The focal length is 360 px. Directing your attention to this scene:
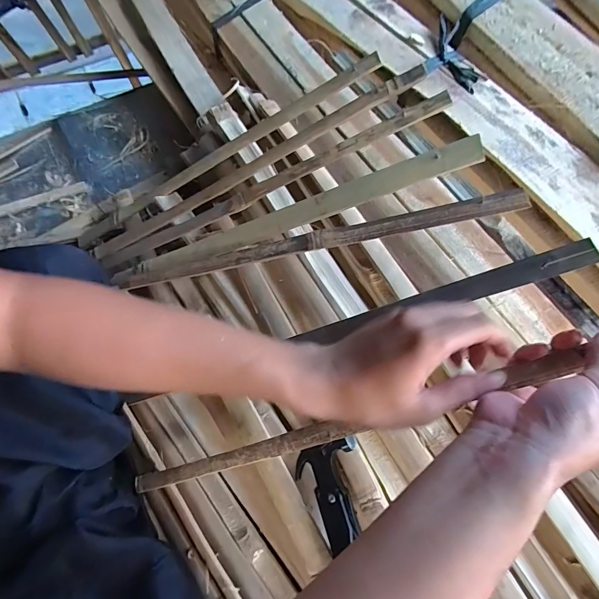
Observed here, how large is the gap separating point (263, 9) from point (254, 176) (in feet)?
1.201

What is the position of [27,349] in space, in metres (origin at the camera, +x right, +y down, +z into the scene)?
(-0.187, 0.035, 0.246)

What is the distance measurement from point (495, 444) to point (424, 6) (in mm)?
685

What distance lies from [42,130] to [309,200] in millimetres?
646

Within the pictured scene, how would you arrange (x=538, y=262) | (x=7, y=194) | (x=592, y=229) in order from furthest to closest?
(x=7, y=194), (x=592, y=229), (x=538, y=262)

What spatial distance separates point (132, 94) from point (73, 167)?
23.9 centimetres

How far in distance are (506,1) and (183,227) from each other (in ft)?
1.824

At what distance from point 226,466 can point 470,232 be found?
1.213 feet

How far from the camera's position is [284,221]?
1.355 feet

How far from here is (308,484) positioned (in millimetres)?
376

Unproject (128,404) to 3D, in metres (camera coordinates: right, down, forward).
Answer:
(-0.218, 0.133, 0.457)

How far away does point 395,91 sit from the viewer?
1.270 feet

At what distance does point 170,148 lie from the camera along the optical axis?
0.685 m

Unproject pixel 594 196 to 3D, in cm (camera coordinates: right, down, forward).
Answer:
(34.2, -12.0, 41.6)

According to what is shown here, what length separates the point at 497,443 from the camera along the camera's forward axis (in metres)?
0.224

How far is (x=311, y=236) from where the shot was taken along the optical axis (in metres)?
0.386

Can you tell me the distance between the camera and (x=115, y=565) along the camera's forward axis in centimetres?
34.7

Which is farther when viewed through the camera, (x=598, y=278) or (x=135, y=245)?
(x=135, y=245)

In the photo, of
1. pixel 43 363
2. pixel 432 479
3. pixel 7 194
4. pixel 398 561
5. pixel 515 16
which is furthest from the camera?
pixel 7 194

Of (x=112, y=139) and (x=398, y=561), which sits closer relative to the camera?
(x=398, y=561)

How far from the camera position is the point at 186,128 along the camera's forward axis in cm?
67.8

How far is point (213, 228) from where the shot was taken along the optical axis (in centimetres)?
48.1

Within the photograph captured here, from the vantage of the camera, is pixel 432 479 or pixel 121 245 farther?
pixel 121 245
